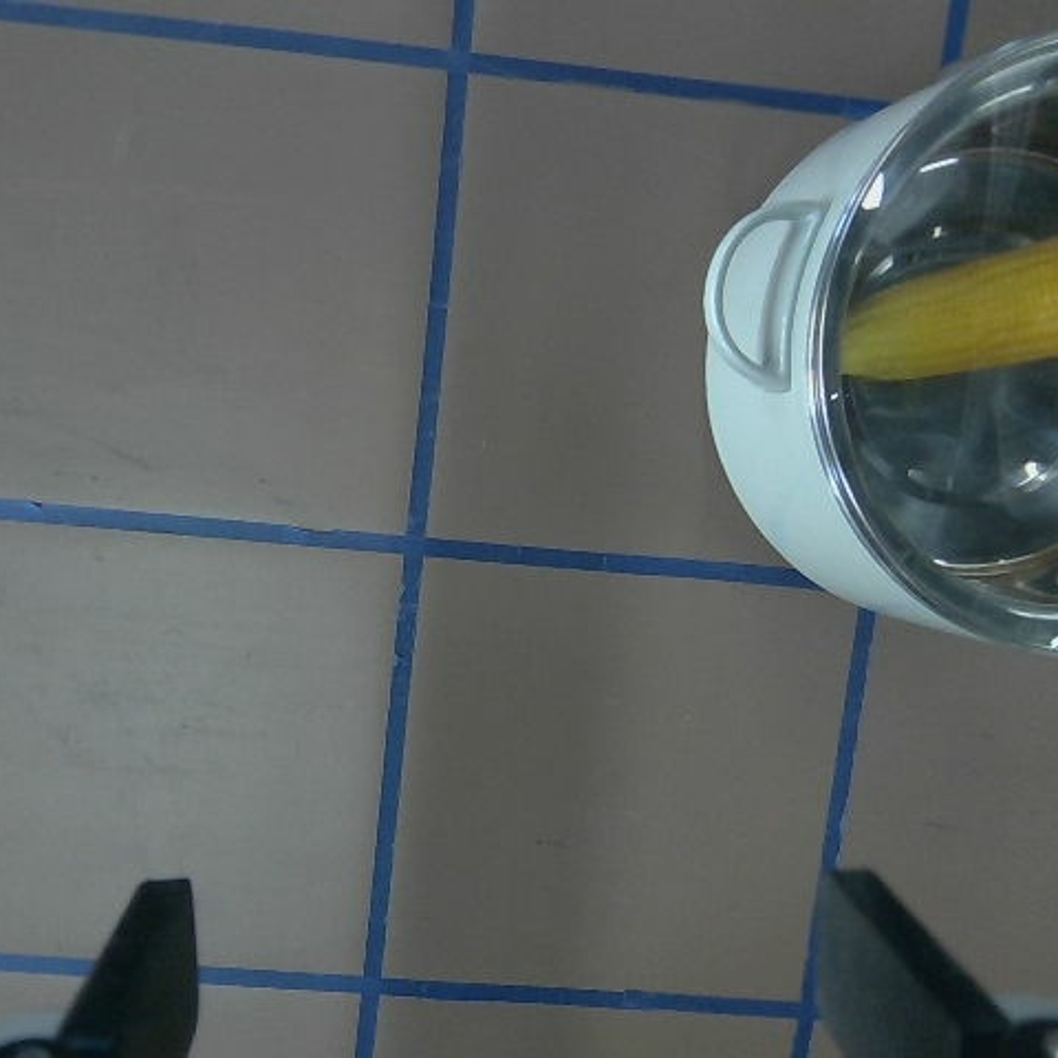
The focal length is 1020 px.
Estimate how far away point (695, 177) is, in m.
0.508
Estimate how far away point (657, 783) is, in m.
0.541
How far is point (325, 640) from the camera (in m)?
0.525
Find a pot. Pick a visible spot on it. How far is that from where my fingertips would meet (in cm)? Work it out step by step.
Where the fingertips would meet: at (496, 898), depth ≈ 16.0 cm
Pot: at (765, 441), depth ≈ 42.8 cm
Ahead = object depth - fingertip depth = 42.8 - 16.0 = 26.8 cm
Right of the fingertips ≈ 13.3 cm
Down from the fingertips ≈ -9.4 cm
Straight-line distance = √(ahead² + right² + down²) = √(26.8² + 13.3² + (-9.4)²) = 31.4 cm
